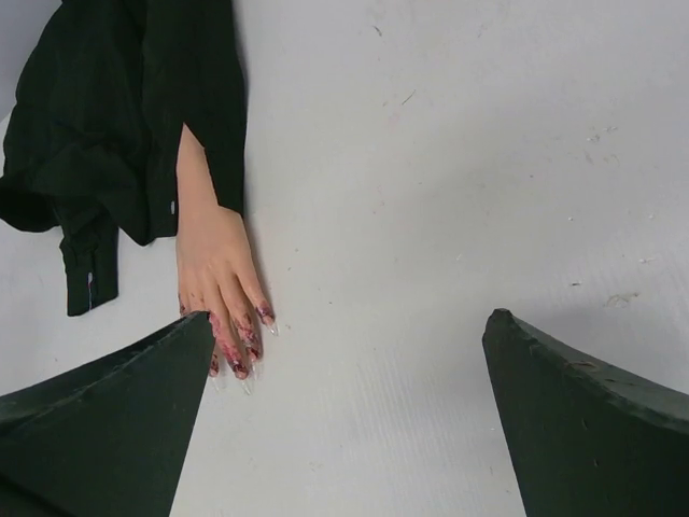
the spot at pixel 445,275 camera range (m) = 0.303
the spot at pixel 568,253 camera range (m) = 0.261
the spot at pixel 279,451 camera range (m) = 0.363
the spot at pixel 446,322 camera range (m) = 0.298
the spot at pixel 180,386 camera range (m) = 0.119
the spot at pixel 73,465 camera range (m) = 0.074
